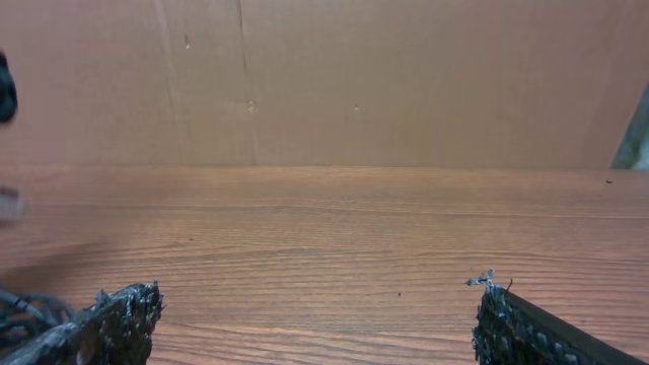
Distance from camera to the spot at 289,66: does it exceed 36 cm? Reply YES or NO.
Answer: YES
camera to the spot at 91,115 distance pls
(Unit: cm)
Answer: approx. 62.8 cm
Can you tell if the spot at 305,81 is closer to the camera than the spot at 518,293? Reply YES or NO.
Answer: NO
Which has the larger distance to the camera, the spot at 305,216 or the spot at 480,159?
Answer: the spot at 480,159
From the viewpoint of this shot, is the spot at 224,137 under 90 cm away? Reply YES or NO.
Answer: YES
